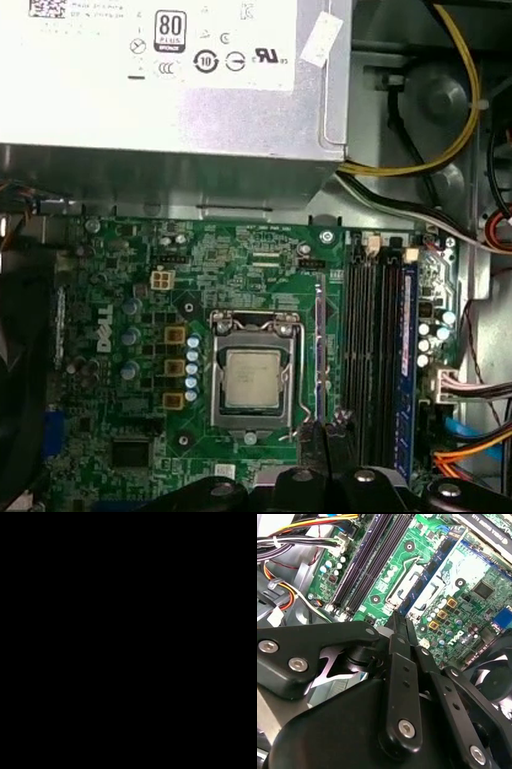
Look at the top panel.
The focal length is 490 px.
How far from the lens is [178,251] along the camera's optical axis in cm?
27.9

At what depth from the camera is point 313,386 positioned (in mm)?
278

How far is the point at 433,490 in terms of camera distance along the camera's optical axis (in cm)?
10.2

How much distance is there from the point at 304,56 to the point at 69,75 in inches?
2.59

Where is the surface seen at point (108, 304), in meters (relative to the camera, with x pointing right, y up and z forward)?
(-0.082, -0.027, 0.280)

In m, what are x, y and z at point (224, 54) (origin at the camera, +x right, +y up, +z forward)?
(-0.009, 0.057, 0.137)

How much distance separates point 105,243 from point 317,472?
203mm

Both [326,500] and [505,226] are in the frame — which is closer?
[326,500]

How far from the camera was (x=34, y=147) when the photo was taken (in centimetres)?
14.2

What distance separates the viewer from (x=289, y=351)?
0.273 meters

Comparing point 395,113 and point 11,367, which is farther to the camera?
point 395,113

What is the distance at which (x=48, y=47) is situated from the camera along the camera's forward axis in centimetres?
13.8

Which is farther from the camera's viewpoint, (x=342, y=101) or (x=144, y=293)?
(x=144, y=293)

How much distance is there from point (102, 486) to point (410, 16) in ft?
0.987

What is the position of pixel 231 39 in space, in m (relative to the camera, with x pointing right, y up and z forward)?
(-0.007, 0.061, 0.137)

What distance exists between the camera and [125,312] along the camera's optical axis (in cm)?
27.2

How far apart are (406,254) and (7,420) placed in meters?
0.204

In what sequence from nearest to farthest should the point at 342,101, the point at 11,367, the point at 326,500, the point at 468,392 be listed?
the point at 326,500 → the point at 342,101 → the point at 11,367 → the point at 468,392

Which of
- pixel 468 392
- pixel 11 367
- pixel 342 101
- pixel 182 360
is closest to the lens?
pixel 342 101

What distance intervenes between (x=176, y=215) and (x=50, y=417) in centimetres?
13.0

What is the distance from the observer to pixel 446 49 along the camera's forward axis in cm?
27.4

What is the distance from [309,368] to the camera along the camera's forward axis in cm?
27.8

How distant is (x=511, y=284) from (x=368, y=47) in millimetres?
170
